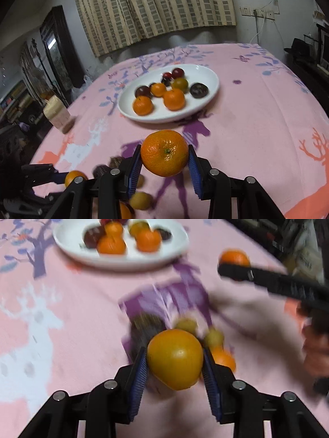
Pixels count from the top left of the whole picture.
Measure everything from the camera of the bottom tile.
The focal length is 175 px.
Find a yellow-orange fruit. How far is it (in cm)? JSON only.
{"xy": [175, 359], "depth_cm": 10.2}
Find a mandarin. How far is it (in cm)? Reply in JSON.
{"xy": [234, 256], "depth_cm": 17.4}
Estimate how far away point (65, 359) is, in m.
0.14
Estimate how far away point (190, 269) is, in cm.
29.8
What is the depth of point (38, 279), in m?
0.19
